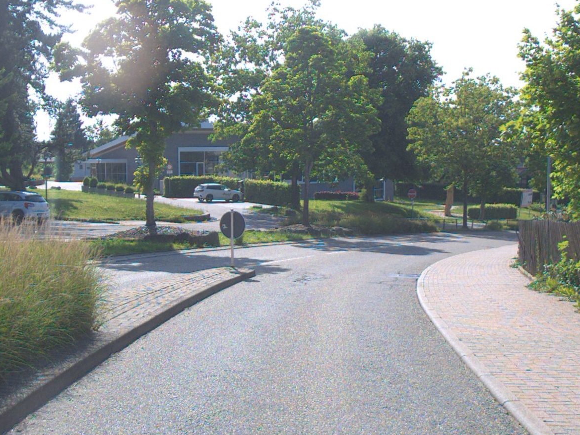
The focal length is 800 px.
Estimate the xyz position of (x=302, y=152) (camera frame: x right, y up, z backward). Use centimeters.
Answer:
(60, 304, -3938)

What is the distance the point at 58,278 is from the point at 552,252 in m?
11.1

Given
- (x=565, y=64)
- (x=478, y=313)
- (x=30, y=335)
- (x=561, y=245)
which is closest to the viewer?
(x=30, y=335)

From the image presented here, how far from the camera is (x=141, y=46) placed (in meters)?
26.6

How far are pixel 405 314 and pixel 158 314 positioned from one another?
3.79 meters

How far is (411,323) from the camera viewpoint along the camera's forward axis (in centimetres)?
1093

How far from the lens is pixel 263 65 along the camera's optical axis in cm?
6487

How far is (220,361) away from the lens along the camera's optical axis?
25.3ft

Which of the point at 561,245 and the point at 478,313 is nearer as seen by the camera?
the point at 478,313

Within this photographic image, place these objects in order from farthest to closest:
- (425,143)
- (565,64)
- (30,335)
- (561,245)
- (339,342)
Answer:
(425,143) → (561,245) → (565,64) → (339,342) → (30,335)

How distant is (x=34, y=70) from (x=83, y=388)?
158 feet

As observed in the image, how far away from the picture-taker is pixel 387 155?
71537 millimetres

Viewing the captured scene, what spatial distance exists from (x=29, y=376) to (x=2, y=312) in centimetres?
63

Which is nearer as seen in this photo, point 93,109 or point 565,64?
point 565,64

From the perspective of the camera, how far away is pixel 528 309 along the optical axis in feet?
39.9

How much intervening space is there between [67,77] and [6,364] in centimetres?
2345

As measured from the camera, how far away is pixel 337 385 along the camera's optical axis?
6882mm

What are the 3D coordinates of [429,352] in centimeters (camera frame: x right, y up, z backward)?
(148, -136, -862)

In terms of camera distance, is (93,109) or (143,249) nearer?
(143,249)

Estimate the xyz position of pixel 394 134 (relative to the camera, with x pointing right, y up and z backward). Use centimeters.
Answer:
(938, 721, -7296)

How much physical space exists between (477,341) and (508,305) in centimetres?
365

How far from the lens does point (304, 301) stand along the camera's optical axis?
1310 cm

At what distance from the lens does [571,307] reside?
12054 millimetres
